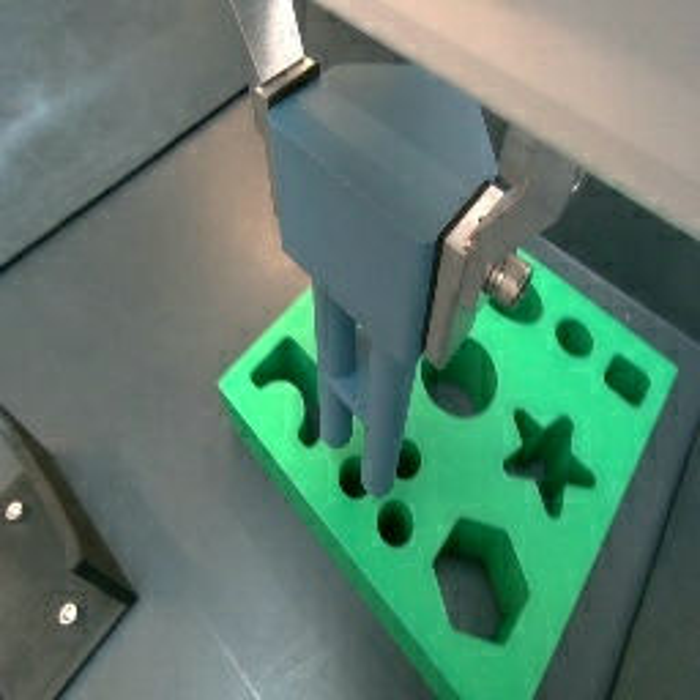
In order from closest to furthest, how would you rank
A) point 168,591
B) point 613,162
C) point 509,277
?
point 613,162
point 509,277
point 168,591

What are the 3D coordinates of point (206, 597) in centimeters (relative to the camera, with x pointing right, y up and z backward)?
(-9.1, -12.5, -28.4)

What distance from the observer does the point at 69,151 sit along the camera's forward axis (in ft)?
1.426

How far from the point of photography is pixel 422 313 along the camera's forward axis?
0.126 m

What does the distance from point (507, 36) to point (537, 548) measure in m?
0.236

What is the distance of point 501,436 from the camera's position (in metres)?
0.280

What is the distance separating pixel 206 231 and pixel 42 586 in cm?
26.5

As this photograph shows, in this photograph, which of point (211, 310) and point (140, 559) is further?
point (211, 310)

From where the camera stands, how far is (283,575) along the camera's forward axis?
0.951ft

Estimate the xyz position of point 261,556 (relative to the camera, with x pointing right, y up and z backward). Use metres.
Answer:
(-0.056, -0.108, -0.295)

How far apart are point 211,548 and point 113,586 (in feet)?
0.207

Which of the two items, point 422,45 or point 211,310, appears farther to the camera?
point 211,310

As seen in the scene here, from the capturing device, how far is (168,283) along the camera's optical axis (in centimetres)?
40.3

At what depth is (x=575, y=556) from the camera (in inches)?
9.71

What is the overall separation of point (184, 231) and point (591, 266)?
0.402 meters

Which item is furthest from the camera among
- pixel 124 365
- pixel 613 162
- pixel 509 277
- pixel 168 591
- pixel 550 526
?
pixel 124 365

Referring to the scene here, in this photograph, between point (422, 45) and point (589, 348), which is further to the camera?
point (589, 348)

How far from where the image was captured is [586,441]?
0.911ft

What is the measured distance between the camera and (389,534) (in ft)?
0.974

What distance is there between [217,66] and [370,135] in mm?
472

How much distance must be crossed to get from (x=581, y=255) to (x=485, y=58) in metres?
0.396

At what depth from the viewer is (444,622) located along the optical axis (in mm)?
231

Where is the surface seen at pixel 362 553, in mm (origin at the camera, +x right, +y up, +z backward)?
(12, -89, -248)
